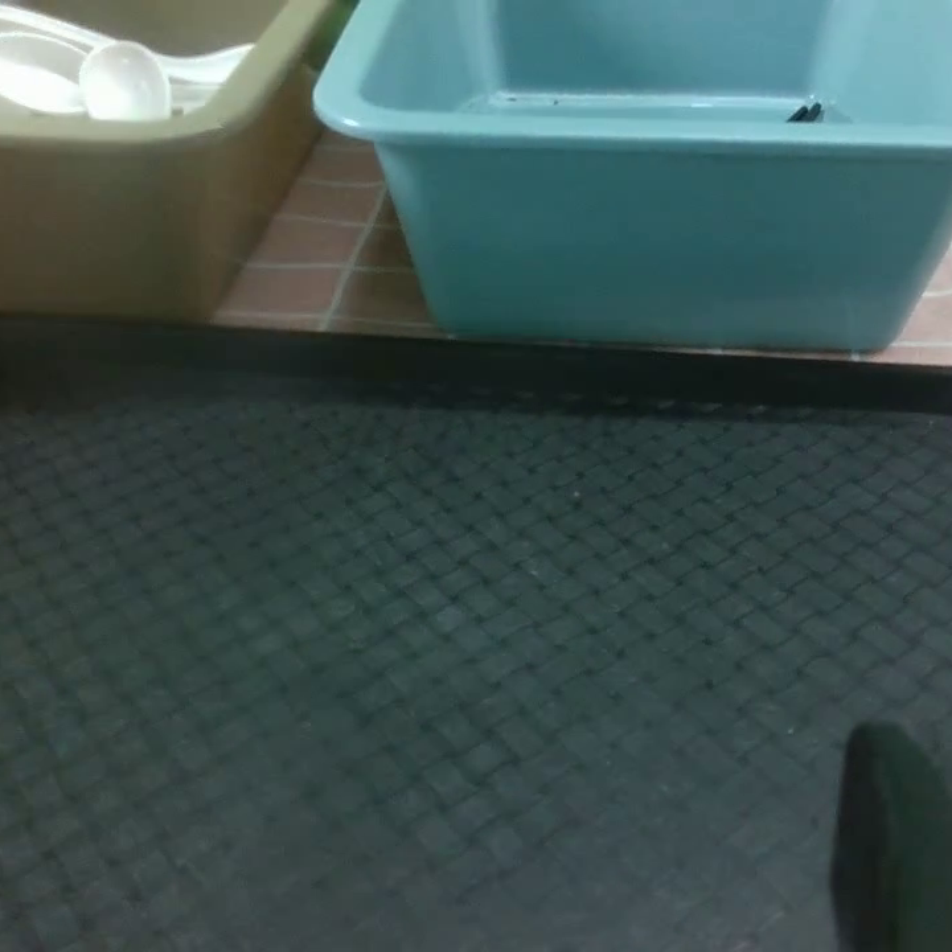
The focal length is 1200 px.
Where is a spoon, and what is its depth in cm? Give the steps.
Location: (126, 83)
Endpoints: (79, 81), (167, 81)
Size in the image = 167 - 79 = 88 px
Real size ~ 4.2 cm
Distance from the camera = focal length * real size / size in the image = 1200 * 4.2 / 88 = 57.3 cm
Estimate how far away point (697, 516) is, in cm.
36.3
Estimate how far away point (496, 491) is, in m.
0.371
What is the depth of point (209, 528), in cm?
35.6
